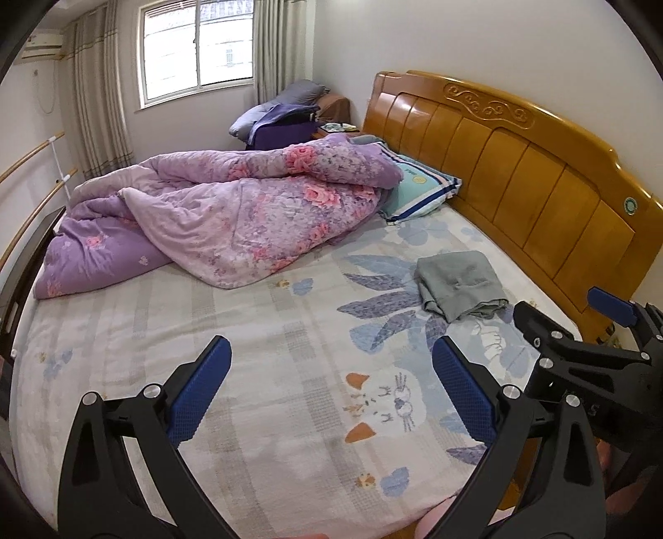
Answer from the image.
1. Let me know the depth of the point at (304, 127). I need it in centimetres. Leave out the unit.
186.6
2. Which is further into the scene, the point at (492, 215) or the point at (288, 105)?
point at (288, 105)
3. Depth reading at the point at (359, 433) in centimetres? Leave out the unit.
43.8
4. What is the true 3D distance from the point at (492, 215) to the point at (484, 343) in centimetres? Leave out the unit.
56.5
